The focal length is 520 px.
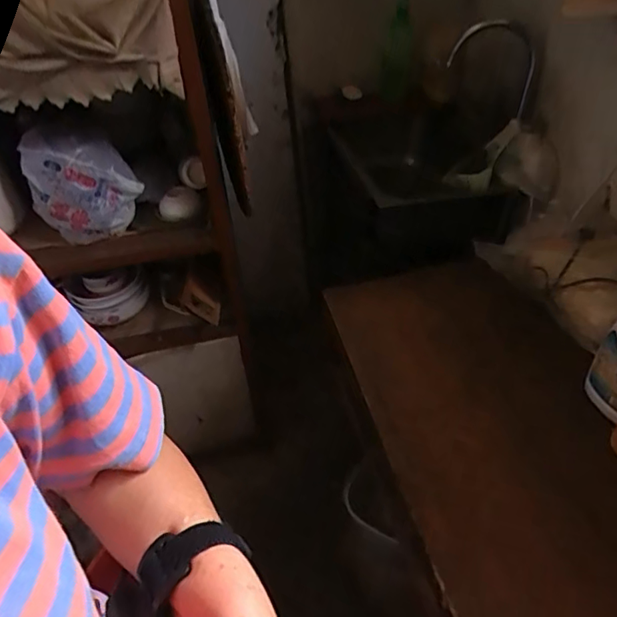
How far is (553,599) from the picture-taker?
1.999 ft

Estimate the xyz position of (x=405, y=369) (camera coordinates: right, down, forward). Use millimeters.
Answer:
(161, 101, 866)

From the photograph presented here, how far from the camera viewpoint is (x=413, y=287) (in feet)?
3.533

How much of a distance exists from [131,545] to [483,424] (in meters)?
0.600

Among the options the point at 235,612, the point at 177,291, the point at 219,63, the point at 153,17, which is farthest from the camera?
the point at 177,291

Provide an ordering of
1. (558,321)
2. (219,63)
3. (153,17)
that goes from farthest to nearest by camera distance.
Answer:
(558,321) > (219,63) > (153,17)

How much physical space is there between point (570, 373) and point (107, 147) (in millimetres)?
884

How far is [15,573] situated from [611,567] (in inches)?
25.85

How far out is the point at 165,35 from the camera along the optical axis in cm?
71.6

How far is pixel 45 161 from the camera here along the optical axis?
2.927ft

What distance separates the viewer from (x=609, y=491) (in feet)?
2.283

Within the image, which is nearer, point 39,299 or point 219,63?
point 39,299

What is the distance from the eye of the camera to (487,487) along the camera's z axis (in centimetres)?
71.9

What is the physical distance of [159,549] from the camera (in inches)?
12.77

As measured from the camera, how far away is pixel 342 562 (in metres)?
1.285

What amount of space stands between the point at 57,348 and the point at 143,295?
0.953 m

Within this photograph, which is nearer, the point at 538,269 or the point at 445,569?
the point at 445,569

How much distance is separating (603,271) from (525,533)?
0.506 meters

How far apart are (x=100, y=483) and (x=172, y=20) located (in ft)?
2.046

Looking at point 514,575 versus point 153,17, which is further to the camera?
point 153,17

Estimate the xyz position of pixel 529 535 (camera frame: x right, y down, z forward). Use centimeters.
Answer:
(28.0, 28.7, 66.3)

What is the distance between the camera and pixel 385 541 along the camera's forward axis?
1.187 m

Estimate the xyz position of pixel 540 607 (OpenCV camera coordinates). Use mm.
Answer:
(267, 344, 603)
